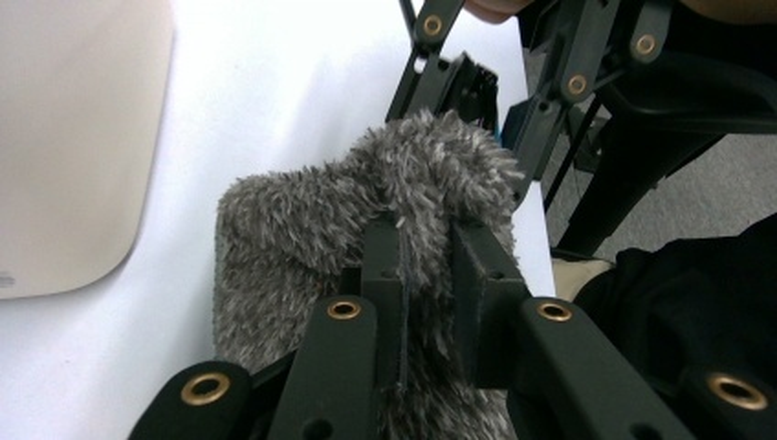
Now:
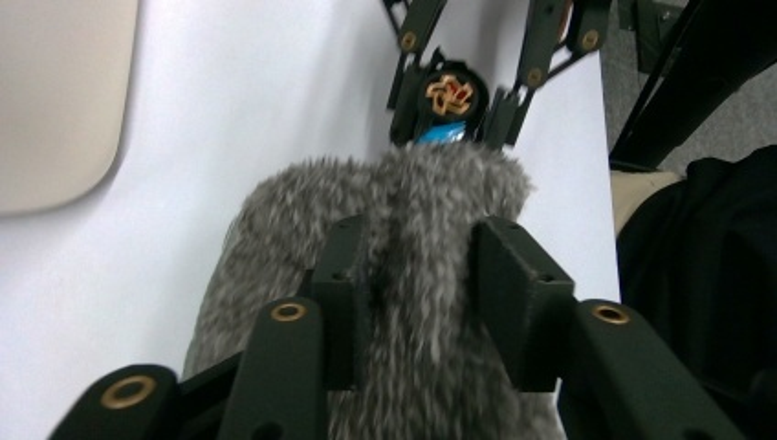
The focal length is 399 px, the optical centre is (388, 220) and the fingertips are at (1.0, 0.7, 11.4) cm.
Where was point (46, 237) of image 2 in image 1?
[55, 320]
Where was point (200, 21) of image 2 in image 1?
[210, 129]
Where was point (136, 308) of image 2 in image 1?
[139, 387]
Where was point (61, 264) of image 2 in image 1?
[68, 346]
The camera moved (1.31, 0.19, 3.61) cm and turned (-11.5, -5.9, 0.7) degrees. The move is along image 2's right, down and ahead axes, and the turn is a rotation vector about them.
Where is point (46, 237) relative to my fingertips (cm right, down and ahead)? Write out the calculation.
Same point in image 1: (55, 320)
Lens distortion: small
Without the rotation = (55, 320) rotated by (11.5, 5.9, -0.7) degrees = (128, 237)
Disparity in x = 128 - 46 = 82 px
Pixels from centre = 128 - 388 = -260 px
Depth = (focal length * move right - pixels from centre * move ahead) / disparity = (399 * 1.31 - (-260) * 3.61) / 82 = (522.69 - (-938.6)) / 82 = 1461.29 / 82 = 17.8 cm
Right of the camera = (x - centre x) * depth / focal length = (46 - 388) * 17.8 / 399 = -15.3 cm
Down from the camera = (y - centre y) * depth / focal length = (237 - 220) * 17.8 / 399 = 0.8 cm
From the fingertips = (right, down, depth) - fingertips = (-15.3, 0.8, 17.8) - (1.0, 0.7, 11.4) = (-16.3, 0.1, 6.4) cm
Is that point where the fingertips would close? no
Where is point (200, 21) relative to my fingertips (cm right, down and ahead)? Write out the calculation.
Same point in image 1: (210, 129)
Lens distortion: small
Without the rotation = (210, 129) rotated by (11.5, 5.9, -0.7) degrees = (246, 47)
Disparity in x = 246 - 200 = 46 px
Pixels from centre = 246 - 388 = -142 px
Depth = (focal length * move right - pixels from centre * move ahead) / disparity = (399 * 1.31 - (-142) * 3.61) / 46 = (522.69 - (-512.62)) / 46 = 1035.31 / 46 = 22.5 cm
Right of the camera: about -10.8 cm
Down from the camera: about -11.3 cm
From the fingertips = (right, down, depth) - fingertips = (-10.8, -11.3, 22.5) - (1.0, 0.7, 11.4) = (-11.8, -12.0, 11.1) cm
Is that point where the fingertips would close? no
